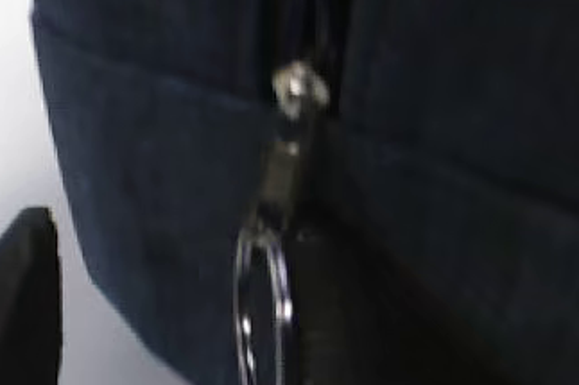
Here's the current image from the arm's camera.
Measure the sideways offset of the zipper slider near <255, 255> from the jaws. Right: 12 millimeters
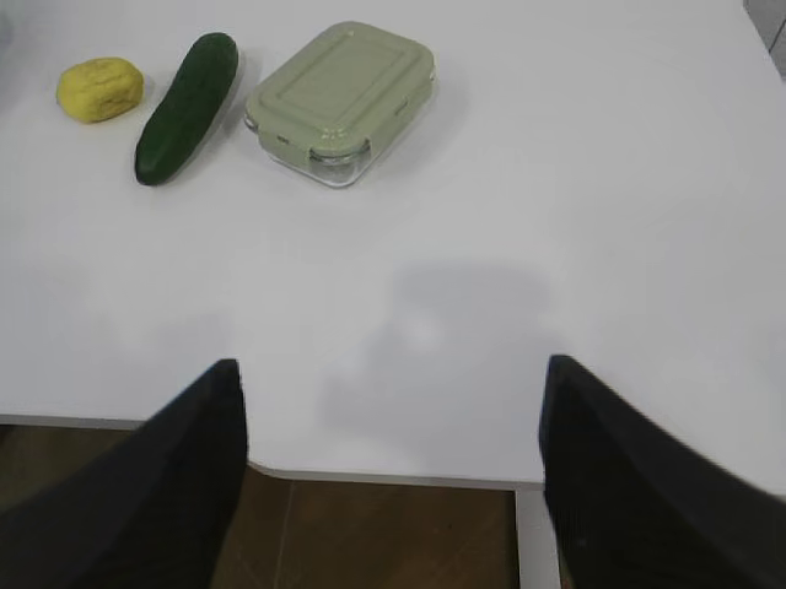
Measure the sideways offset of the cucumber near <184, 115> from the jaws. Left: 149 millimeters
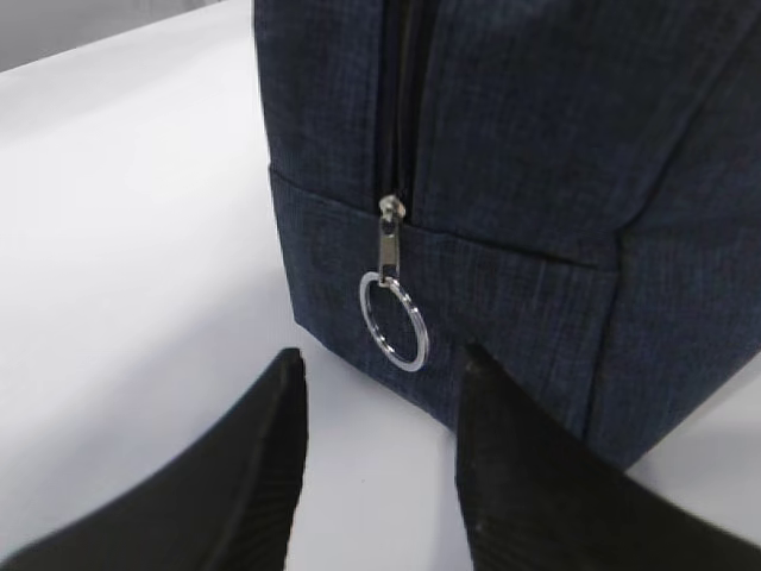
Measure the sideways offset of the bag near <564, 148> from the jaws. Right: 36 millimeters
